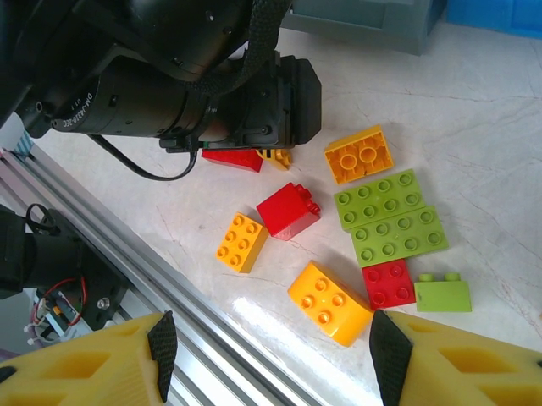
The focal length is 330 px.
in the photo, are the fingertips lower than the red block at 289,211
Yes.
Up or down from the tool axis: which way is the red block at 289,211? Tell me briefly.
It's down in the gripper's frame.
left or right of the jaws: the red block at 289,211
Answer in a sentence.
To line up with the red block at 289,211, the gripper must shift right.
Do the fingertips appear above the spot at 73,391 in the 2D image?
Yes.
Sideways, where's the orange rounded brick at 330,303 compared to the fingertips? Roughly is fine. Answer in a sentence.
The side-to-side move that centers the gripper on the orange rounded brick at 330,303 is 4 centimetres right.
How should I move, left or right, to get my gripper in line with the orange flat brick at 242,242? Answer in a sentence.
From the hand's current position, the orange flat brick at 242,242 is to the left.
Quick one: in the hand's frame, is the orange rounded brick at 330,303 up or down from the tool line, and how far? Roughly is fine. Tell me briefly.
Shift 9 centimetres down.
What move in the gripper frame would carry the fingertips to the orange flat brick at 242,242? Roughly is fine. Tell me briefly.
Go 2 centimetres left, 9 centimetres down and 19 centimetres forward.
